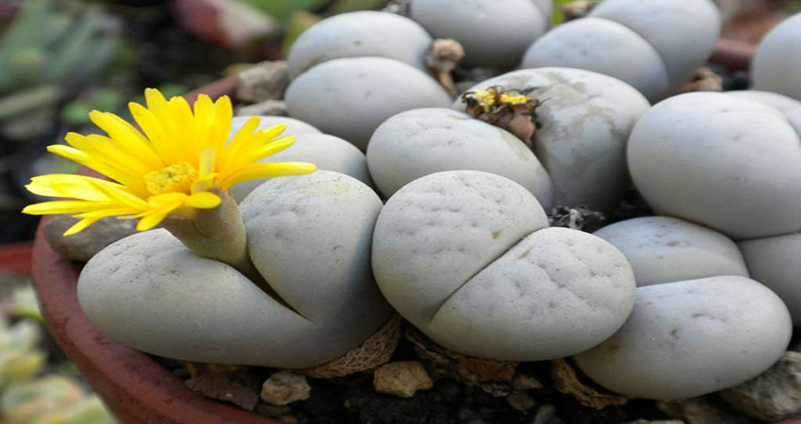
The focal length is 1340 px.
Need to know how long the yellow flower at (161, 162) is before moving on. Roughly 2.7 cm at its longest.
